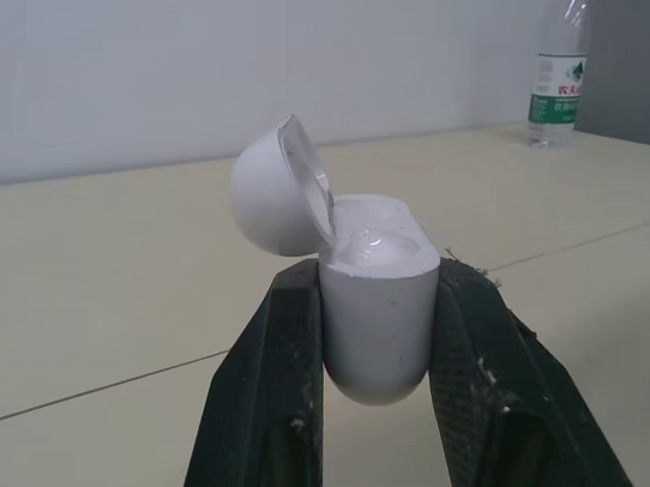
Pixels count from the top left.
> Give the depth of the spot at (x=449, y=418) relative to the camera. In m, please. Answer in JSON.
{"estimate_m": 0.073}
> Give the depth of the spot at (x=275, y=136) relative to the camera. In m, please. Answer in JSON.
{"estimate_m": 0.077}
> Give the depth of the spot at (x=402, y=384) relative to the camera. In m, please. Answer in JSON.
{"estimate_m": 0.082}
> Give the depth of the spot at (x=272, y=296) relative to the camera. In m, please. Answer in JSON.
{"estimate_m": 0.077}
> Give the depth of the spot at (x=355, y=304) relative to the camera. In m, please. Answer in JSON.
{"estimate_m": 0.077}
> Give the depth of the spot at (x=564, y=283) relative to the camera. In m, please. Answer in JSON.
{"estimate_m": 0.315}
